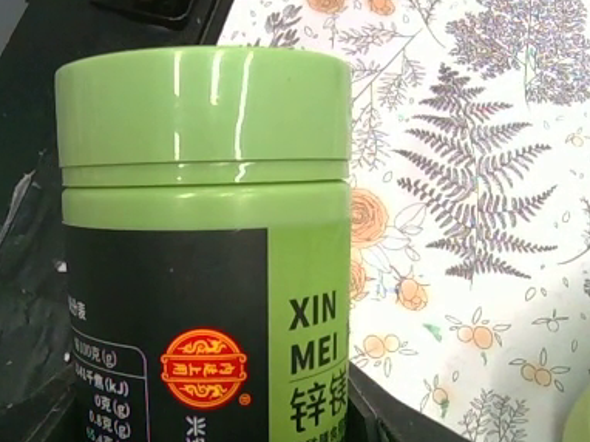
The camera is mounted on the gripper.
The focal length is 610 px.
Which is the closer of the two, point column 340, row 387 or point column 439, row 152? point column 340, row 387
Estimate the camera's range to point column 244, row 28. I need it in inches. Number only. 16.8
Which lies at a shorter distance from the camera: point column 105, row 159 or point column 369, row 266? point column 105, row 159
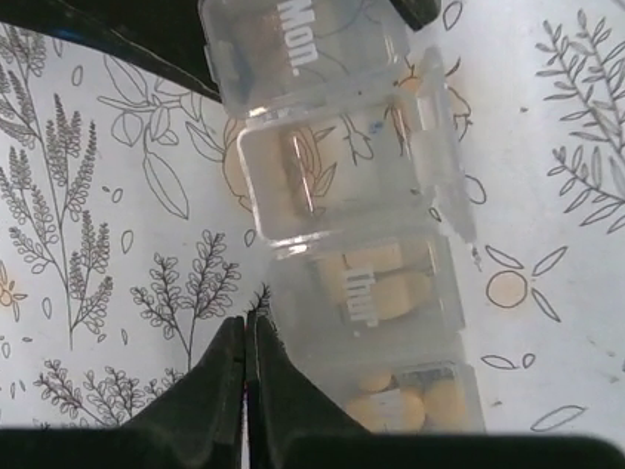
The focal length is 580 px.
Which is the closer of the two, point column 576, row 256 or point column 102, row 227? point column 576, row 256
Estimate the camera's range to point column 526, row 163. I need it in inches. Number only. 5.4
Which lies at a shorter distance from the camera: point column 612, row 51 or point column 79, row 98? point column 612, row 51
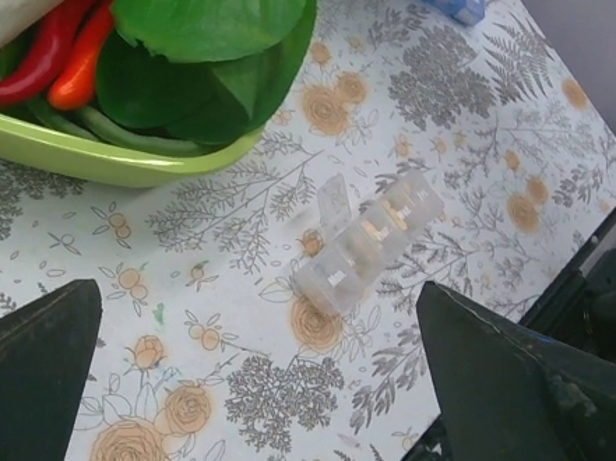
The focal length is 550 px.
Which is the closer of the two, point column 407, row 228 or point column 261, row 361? point column 261, row 361
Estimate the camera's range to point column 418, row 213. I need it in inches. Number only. 16.9
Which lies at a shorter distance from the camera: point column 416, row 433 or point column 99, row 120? point column 99, row 120
